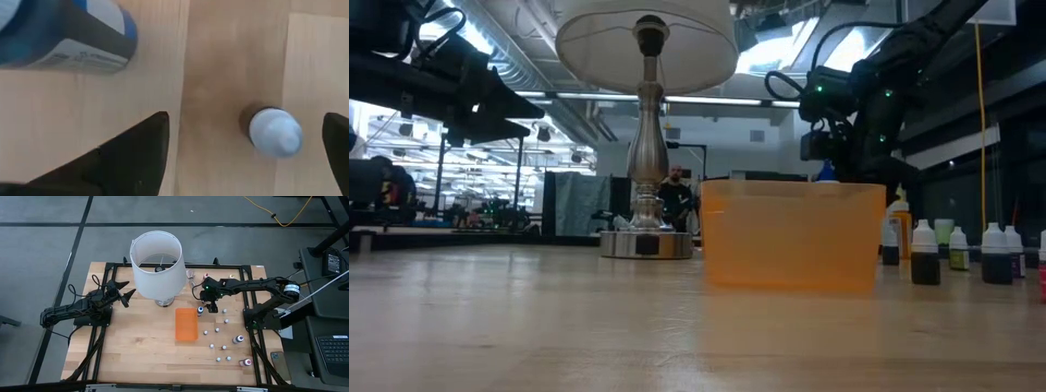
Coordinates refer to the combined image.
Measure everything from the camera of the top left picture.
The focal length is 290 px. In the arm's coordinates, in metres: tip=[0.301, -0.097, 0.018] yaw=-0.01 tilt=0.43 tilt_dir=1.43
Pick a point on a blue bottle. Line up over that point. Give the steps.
Blue bottle: at (14, 8)
Where the gripper would land: (233, 127)
Offset right in the picture ≈ -0.051 m
Offset up in the picture ≈ 0.028 m
Picture right, in the arm's axes = (cos(yaw), sin(yaw)) = (cos(-0.01), sin(-0.01)) = (1.000, -0.010)
Picture up, in the arm's axes = (-sin(yaw), cos(yaw)) = (0.010, 1.000)
Move = offset right × picture right + offset up × picture up = -0.051 × (1.000, -0.010) + 0.028 × (0.010, 1.000) = (-0.051, 0.029) m
Goal = tip + move = (0.301, -0.097) + (-0.051, 0.029) = (0.250, -0.068) m
Distance to move = √((-0.051)² + 0.029²) = 0.059 m
Lined up to begin with (within 0.02 m)? 0.059 ≥ 0.02, so no
